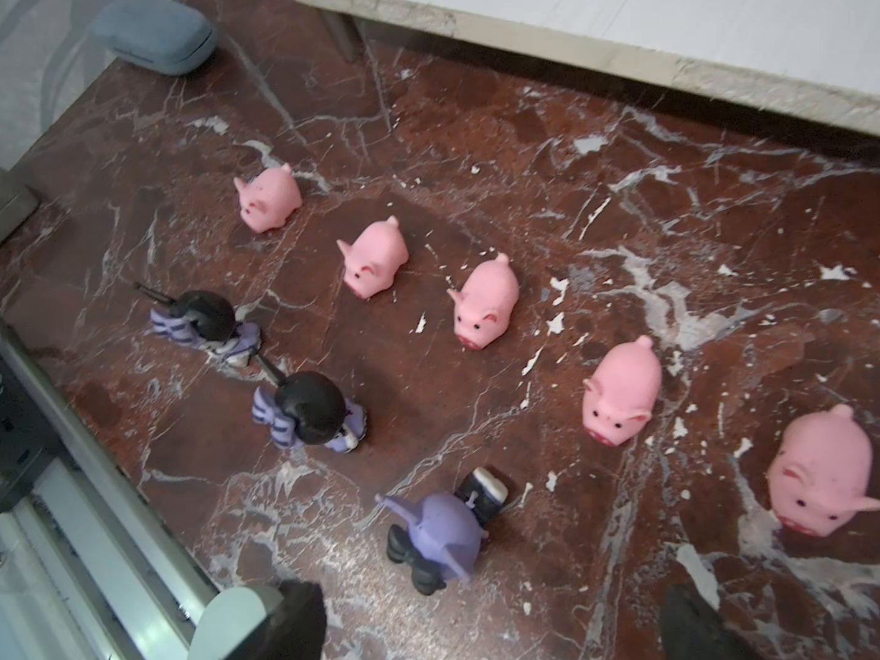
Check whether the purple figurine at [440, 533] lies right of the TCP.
no
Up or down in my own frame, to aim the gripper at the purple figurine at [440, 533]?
down
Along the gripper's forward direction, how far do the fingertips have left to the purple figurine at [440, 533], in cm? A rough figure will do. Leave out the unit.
7
